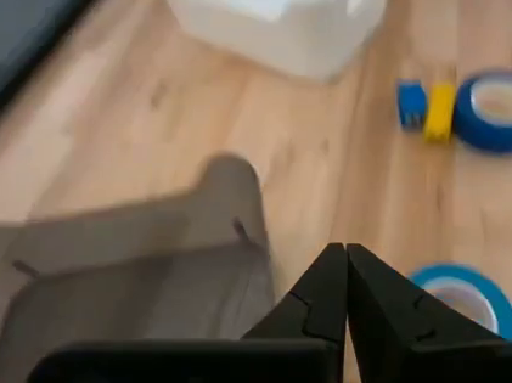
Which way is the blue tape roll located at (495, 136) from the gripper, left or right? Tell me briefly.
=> To grasp the blue tape roll located at (495, 136), the jaws have to slide right.
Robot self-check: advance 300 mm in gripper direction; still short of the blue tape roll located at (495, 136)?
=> no
